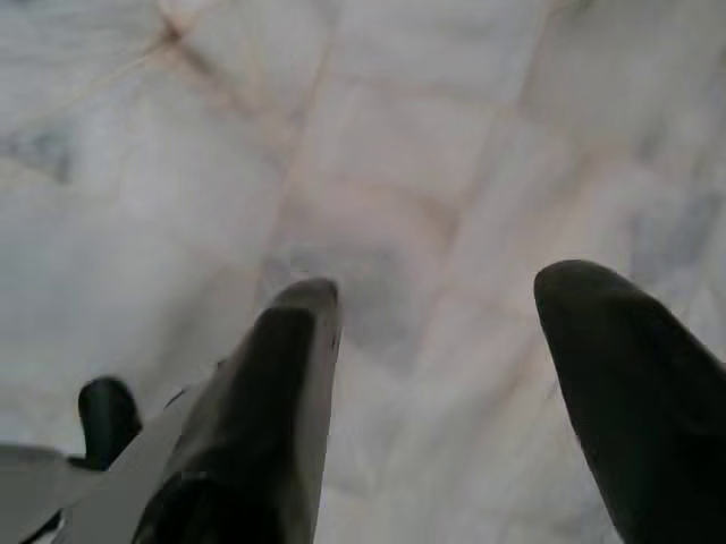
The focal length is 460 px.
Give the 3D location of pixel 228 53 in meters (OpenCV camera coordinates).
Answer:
(-0.188, -0.291, 0.647)

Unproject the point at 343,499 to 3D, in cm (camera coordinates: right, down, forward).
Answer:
(-2.8, 34.7, 66.6)

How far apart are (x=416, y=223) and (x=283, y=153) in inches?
8.40

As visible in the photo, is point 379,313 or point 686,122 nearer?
point 379,313

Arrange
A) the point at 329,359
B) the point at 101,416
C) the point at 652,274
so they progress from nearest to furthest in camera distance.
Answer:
the point at 329,359 < the point at 101,416 < the point at 652,274

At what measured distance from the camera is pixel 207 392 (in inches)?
2.46

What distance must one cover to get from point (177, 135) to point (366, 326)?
38.0 centimetres

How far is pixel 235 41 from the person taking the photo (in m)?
0.647

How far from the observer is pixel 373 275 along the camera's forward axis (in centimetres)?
65.8

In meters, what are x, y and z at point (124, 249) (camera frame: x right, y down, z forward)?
(-0.335, -0.016, 0.646)

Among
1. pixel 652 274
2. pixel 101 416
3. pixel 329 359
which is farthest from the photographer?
pixel 652 274

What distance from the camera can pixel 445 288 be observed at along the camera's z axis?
65.9cm

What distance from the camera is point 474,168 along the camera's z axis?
0.660m

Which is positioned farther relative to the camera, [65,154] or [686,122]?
[686,122]

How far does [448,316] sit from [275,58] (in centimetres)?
43.9

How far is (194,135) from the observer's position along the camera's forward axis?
0.649 meters

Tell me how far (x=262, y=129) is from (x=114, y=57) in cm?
23.0

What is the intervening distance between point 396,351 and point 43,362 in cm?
49.3

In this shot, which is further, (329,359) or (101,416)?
(101,416)

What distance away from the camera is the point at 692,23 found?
850mm

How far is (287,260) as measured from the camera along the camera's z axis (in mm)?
658

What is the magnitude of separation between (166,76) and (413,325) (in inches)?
19.48

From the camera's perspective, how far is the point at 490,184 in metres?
0.664
